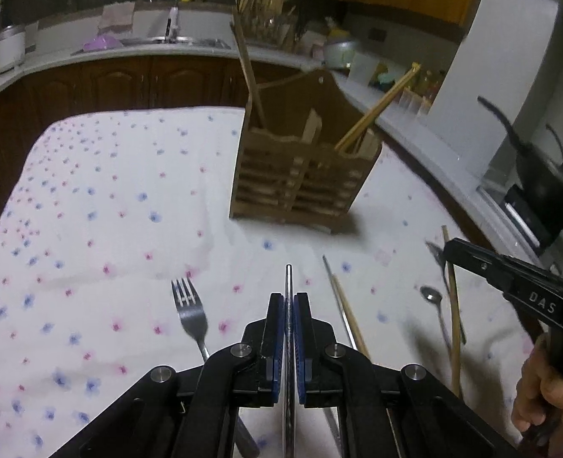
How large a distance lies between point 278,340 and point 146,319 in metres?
0.163

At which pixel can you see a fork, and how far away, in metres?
(191, 316), 0.206 metres

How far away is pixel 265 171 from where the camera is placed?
0.266m

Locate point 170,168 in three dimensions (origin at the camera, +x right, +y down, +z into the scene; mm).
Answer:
(-158, -88, 343)

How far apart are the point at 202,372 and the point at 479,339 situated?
37.8 cm

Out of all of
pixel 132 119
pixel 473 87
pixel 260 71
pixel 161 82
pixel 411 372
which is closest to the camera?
pixel 411 372

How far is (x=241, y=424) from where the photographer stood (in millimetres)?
155

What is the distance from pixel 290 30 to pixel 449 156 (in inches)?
48.86

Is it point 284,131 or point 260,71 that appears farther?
point 260,71

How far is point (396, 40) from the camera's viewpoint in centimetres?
113.0

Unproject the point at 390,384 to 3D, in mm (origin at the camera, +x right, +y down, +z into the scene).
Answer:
(33, 47, 64)

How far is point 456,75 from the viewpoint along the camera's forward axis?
675 millimetres

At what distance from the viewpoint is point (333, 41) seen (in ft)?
3.655

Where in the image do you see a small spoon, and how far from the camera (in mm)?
[432, 295], 299 mm

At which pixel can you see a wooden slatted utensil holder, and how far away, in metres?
(298,177), 0.273 metres

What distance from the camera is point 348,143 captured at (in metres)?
0.287

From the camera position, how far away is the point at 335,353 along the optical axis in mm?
75

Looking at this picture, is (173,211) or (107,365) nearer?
(107,365)

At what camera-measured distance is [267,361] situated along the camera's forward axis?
75 millimetres

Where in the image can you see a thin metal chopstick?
(289, 282)

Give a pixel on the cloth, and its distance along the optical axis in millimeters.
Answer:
(108, 232), 239 millimeters

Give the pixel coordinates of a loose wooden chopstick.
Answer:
(454, 316)
